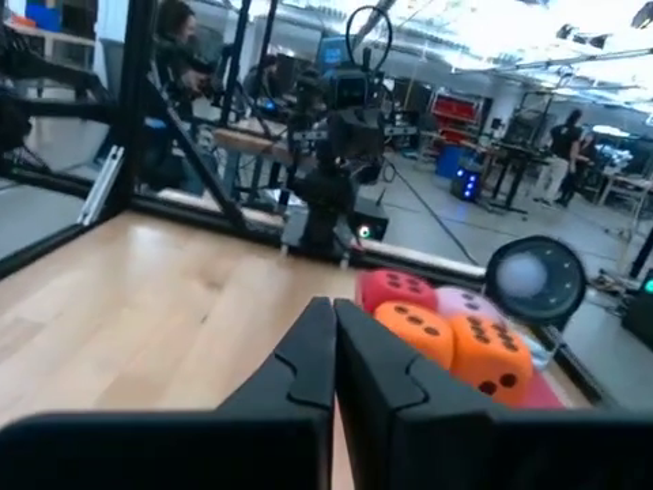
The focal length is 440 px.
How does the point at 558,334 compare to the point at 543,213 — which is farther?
the point at 543,213

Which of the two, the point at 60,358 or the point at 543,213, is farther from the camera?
the point at 543,213

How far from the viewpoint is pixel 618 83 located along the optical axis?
5.062 m

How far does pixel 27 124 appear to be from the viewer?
0.757 m

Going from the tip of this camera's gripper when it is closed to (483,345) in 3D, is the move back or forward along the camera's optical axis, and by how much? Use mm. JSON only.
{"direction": "forward", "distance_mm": 324}

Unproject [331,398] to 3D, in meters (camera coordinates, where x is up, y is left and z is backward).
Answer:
(-0.022, -0.001, -0.064)

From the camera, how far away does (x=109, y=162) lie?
736mm

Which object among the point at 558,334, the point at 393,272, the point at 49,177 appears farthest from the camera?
the point at 49,177

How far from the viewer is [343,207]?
2.514ft

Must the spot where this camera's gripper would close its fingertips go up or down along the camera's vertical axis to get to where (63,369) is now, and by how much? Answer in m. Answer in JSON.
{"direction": "down", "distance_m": 0.090}

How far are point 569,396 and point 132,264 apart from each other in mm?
585

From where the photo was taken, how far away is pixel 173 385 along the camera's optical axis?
38.6cm

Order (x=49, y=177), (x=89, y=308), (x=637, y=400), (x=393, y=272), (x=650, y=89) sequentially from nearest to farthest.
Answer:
1. (x=89, y=308)
2. (x=393, y=272)
3. (x=49, y=177)
4. (x=637, y=400)
5. (x=650, y=89)

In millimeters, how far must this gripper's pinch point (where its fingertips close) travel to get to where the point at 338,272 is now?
647

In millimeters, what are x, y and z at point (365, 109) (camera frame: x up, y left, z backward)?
(176, -49, -579)

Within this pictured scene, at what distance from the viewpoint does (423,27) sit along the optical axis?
478.2cm

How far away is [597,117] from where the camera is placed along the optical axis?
5206 millimetres

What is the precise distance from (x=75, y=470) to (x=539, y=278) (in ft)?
1.920

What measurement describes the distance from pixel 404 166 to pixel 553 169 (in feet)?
5.653

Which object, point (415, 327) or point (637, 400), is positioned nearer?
point (415, 327)

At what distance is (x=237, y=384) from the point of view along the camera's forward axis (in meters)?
0.413

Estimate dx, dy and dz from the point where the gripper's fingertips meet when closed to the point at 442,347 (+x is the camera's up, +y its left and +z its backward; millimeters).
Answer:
(-76, -104, -307)

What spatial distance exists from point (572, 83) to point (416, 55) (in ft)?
5.828

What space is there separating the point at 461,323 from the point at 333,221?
35.5 centimetres

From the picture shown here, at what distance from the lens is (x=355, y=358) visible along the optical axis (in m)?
0.079

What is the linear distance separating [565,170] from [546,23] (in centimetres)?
163.3

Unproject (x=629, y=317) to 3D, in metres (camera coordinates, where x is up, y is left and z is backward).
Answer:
(-0.518, -2.145, -3.290)
